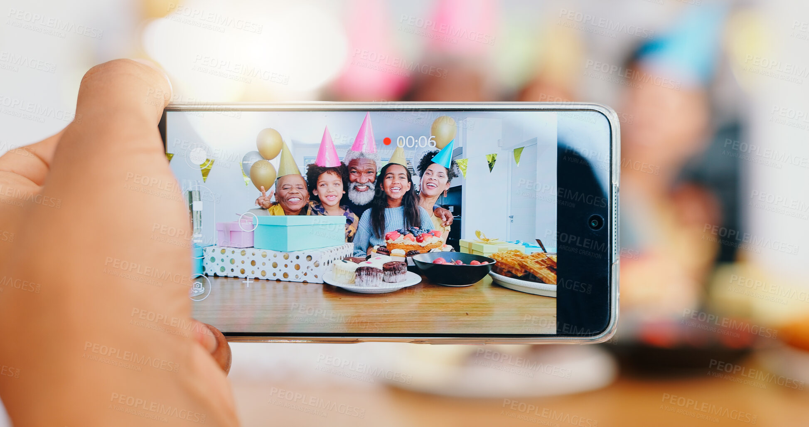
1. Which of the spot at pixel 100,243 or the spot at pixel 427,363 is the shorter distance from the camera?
the spot at pixel 100,243
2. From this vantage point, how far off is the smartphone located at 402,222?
~139 millimeters
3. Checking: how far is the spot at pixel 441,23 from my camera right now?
~159 millimeters
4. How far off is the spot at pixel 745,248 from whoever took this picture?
~159 millimeters
